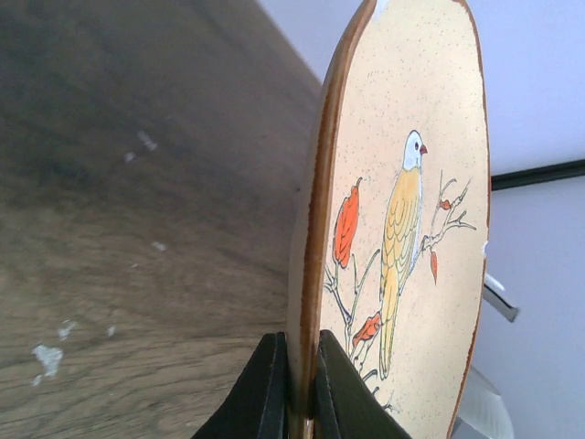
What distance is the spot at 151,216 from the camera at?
Around 0.234 metres.

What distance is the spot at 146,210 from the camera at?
Around 0.231 metres.

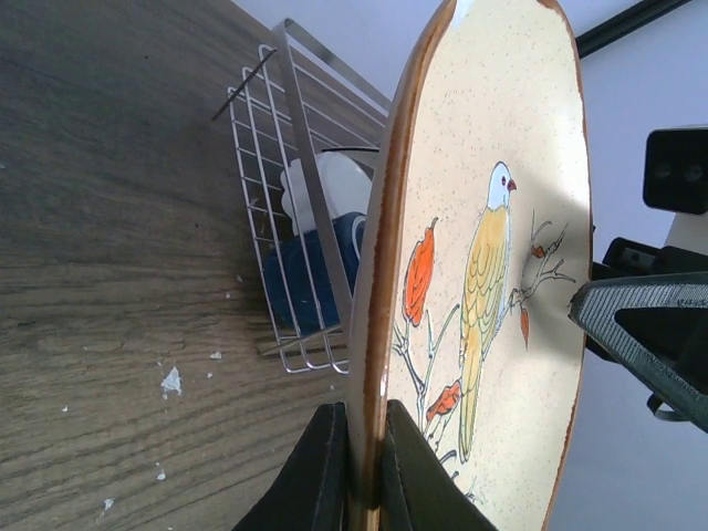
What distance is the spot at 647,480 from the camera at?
Around 0.695 metres.

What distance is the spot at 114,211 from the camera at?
Around 0.300 metres.

